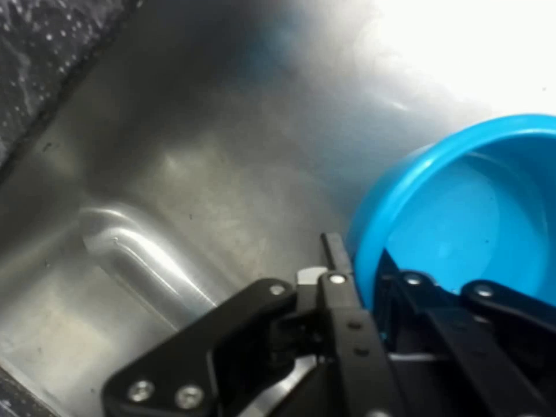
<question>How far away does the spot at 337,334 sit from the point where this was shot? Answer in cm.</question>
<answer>9.4</answer>
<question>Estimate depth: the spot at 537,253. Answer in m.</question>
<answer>0.185</answer>
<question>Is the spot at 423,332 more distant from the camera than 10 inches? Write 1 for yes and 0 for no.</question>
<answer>0</answer>
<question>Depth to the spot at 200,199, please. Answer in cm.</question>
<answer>27.7</answer>
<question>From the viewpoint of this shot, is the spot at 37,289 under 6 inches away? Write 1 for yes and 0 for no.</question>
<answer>0</answer>
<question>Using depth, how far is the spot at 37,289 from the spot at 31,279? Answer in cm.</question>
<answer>0.7</answer>
